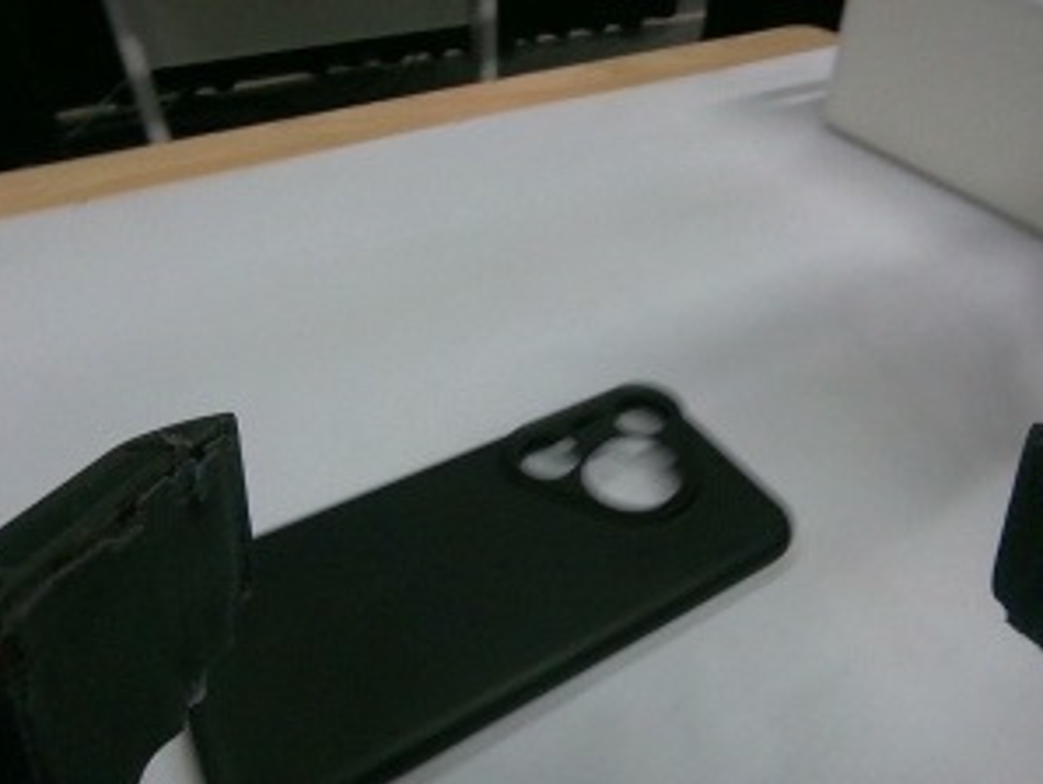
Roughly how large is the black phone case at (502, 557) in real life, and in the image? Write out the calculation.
True span ≈ 15.7 cm
Endpoints: (193, 736), (705, 440)
Span in the image = √((705 − 193)² + (736 − 440)²) = 591 px
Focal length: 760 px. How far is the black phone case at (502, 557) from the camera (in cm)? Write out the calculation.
Distance = focal length × true span ÷ span in the image = 760 × 15.7 ÷ 591 = 20.2 cm
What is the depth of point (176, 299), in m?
0.294
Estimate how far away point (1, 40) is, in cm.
129.6
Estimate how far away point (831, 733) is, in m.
0.181
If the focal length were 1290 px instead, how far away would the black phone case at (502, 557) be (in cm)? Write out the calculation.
Distance = focal length × true span ÷ span in the image = 1290 × 15.7 ÷ 591 = 34.3 cm
